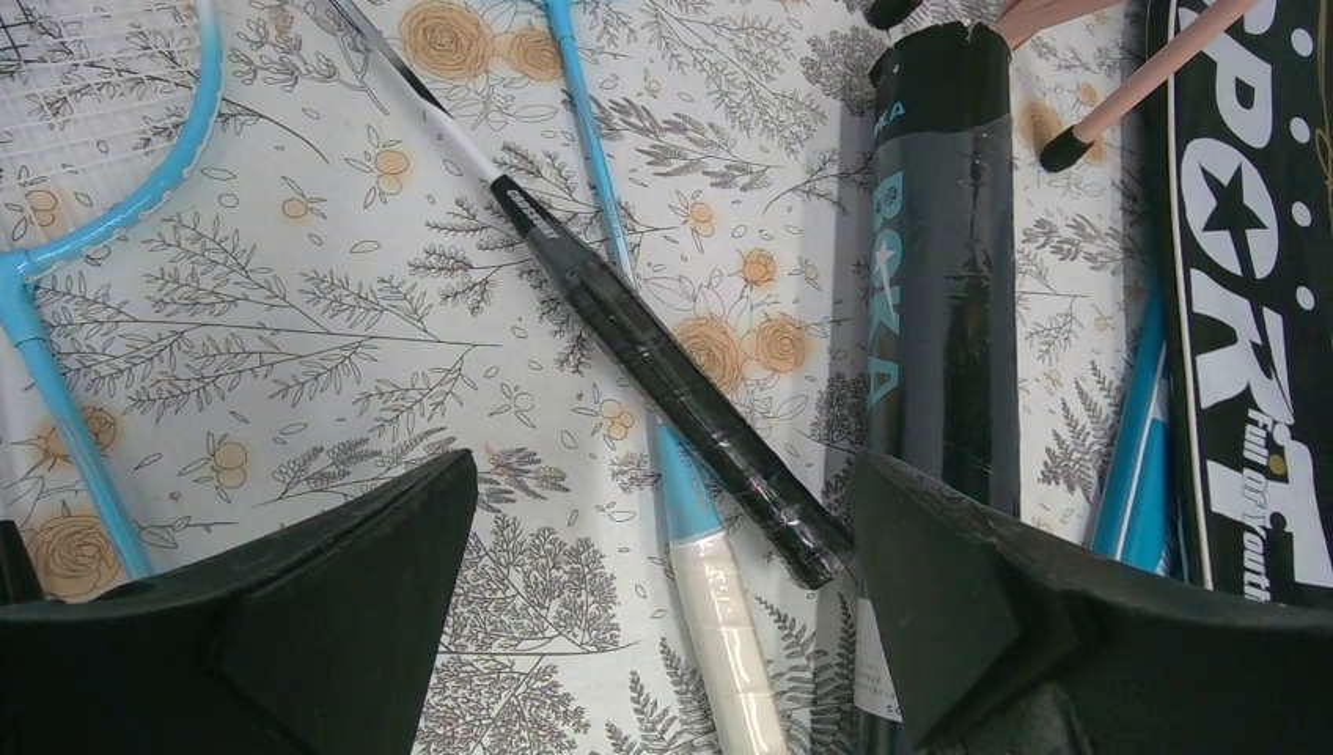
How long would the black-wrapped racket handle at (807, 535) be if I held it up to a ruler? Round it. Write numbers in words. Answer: twenty-one centimetres
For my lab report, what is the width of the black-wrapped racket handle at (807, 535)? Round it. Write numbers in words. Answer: two centimetres
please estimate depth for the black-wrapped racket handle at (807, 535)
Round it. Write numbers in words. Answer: twenty-seven centimetres
